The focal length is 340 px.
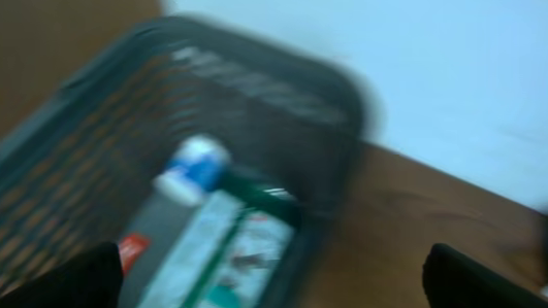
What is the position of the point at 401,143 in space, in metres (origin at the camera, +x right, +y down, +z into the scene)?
(0.239, -0.020, 0.628)

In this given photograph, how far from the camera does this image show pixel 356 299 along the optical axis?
1.671 ft

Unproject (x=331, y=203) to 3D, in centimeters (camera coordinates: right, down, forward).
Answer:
(5.0, 4.3, 29.6)

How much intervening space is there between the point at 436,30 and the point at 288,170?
0.28m

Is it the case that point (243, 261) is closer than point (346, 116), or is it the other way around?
point (346, 116)

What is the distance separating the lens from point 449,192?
61.4 centimetres

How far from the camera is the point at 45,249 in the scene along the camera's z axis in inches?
14.99

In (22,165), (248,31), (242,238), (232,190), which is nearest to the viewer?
(22,165)

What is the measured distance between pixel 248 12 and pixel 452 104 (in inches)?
14.44

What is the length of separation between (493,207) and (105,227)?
639 millimetres

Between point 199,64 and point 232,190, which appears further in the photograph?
point 232,190

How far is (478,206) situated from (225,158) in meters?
0.45

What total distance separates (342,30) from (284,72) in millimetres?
181

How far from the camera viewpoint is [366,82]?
56.2 cm

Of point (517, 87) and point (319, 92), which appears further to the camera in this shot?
point (517, 87)

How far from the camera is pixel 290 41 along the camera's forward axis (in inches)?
22.70

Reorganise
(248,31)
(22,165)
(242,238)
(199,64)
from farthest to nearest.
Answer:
(248,31)
(242,238)
(199,64)
(22,165)

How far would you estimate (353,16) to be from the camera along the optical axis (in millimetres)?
487

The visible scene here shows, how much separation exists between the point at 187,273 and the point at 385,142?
16.77 inches

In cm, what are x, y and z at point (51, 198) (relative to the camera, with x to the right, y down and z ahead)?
(-24.4, 4.8, 36.2)

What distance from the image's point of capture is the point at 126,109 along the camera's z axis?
417mm

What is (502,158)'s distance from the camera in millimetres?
546

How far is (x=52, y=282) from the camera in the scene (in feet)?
0.23
